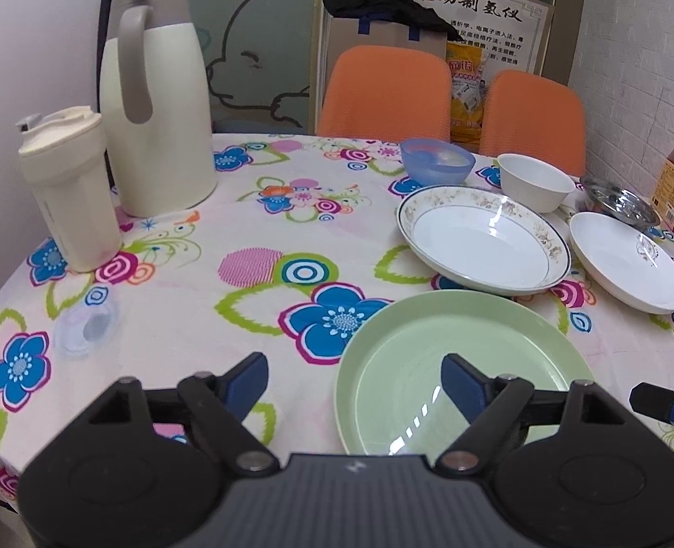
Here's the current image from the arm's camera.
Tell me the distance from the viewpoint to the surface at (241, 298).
approx. 271 millimetres
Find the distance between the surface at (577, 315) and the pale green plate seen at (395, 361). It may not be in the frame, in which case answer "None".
approx. 183 millimetres
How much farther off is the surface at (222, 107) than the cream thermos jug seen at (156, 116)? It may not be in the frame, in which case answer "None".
approx. 1177 millimetres
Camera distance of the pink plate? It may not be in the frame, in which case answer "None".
None
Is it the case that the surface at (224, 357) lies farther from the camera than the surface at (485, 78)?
no
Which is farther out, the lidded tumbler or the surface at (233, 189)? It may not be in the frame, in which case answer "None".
the surface at (233, 189)
